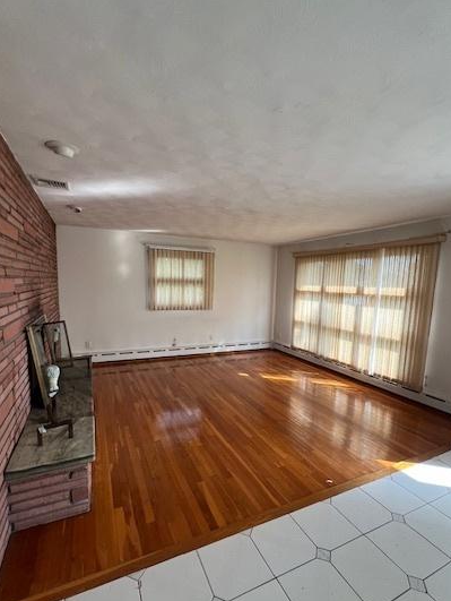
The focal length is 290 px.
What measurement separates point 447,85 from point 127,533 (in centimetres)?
279

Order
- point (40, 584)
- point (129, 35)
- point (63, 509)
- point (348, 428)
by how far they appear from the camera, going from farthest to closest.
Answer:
point (348, 428), point (63, 509), point (40, 584), point (129, 35)

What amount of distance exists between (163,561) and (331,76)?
248 centimetres

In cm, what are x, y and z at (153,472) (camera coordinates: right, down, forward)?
(-59, 141, 229)

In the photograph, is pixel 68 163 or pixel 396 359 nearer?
pixel 68 163

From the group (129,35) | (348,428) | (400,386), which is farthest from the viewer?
(400,386)

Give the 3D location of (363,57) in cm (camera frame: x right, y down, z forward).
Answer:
(51, -88, 115)

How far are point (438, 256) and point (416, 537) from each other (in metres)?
3.14

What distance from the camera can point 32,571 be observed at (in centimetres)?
145

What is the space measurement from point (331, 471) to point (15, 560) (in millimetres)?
2209

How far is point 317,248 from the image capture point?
5.67 m

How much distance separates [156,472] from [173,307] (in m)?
3.67

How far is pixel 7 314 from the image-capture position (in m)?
1.85

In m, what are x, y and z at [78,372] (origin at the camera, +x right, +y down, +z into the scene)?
(-1.76, 0.89, 3.50)

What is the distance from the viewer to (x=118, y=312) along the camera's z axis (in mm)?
5367

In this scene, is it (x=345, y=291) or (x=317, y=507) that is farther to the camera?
(x=345, y=291)

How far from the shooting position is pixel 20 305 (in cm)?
222

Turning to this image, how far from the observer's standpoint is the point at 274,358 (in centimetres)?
604

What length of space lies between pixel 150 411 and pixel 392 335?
11.4ft

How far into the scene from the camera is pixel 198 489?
2097mm

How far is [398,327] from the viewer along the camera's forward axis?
407 centimetres

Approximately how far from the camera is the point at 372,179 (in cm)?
244

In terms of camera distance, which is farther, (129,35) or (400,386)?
(400,386)
